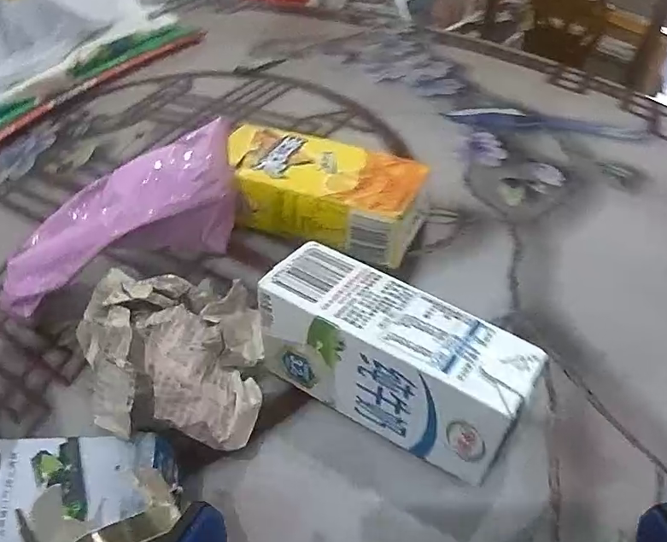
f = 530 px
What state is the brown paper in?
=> Crumpled up
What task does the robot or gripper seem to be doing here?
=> It seems to be clearing or sorting drink cartons and other litter on a table.
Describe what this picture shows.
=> A table with a floral pattern holds a white and blue carton, a yellow and orange carton, a pink plastic bag, a piece of brown paper and a torn carton near the bottom left corner.
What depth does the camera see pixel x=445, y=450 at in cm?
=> 19 centimetres
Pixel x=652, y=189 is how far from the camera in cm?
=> 36 centimetres
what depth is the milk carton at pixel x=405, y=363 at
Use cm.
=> 18 centimetres
